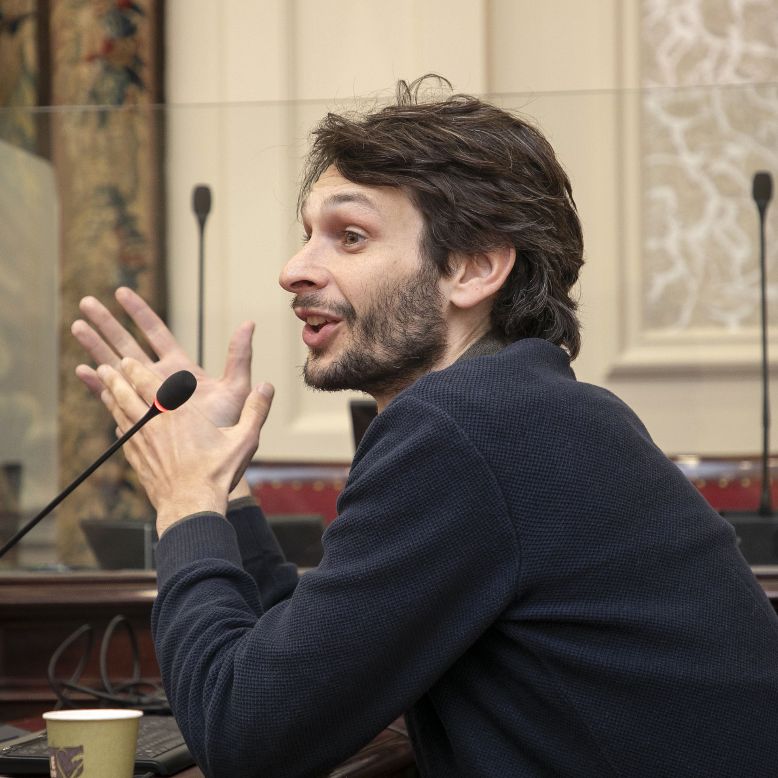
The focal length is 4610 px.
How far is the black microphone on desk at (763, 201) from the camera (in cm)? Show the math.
Edge pixels: (763, 171), (761, 515)
Real size ~ 30.6 cm
Size in pixels = sqrt((763 - 761)**2 + (515 - 171)**2) = 344 px
Depth = focal length * real size / size in pixels = 4610 * 30.6 / 344 = 410.1 cm
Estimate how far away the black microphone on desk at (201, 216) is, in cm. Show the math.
Edge pixels: (201, 184), (201, 366)
Real size ~ 16.2 cm
Size in pixels = 366 - 184 = 182 px
Depth = focal length * real size / size in pixels = 4610 * 16.2 / 182 = 410.3 cm
